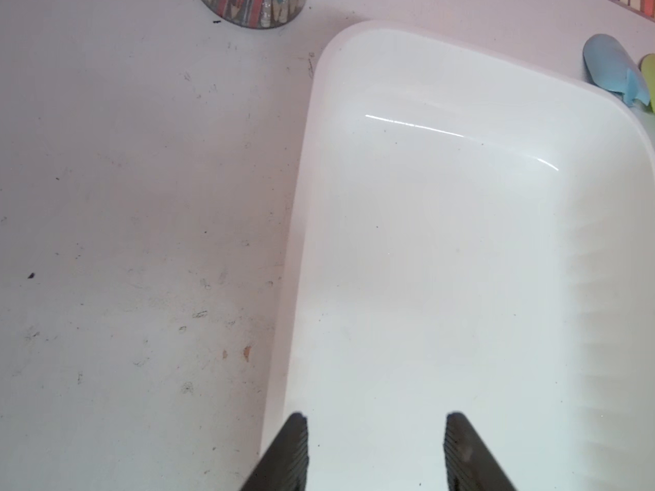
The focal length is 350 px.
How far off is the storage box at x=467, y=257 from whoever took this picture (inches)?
9.6
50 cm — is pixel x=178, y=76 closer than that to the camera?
Yes.
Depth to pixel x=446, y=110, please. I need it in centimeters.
25.0
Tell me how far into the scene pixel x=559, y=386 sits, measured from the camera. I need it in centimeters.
23.5
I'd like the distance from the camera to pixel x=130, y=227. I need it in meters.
0.220
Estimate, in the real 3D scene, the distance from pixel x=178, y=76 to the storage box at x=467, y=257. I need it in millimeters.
231
